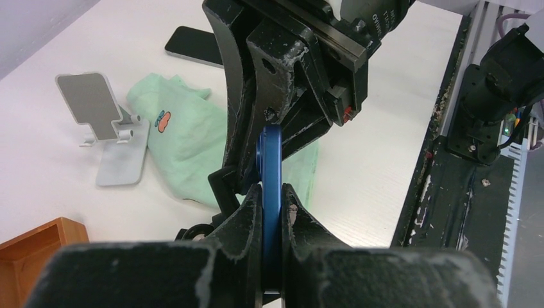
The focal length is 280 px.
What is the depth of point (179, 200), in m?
0.392
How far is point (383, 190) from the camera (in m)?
0.403
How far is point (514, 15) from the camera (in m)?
0.568
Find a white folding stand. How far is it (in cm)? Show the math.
Pixel: (121, 134)
Edges: (91, 72), (132, 183)
Size in the image = sqrt((132 - 91)^2 + (183 - 72)^2) = 118 px
True size ≈ 15.6 cm
Depth = focal length * true size / size in the image = 280 * 15.6 / 118 = 37.0 cm
